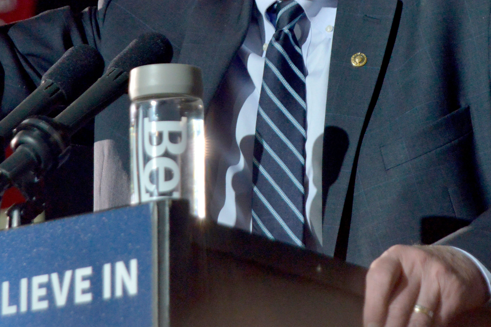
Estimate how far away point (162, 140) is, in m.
2.05
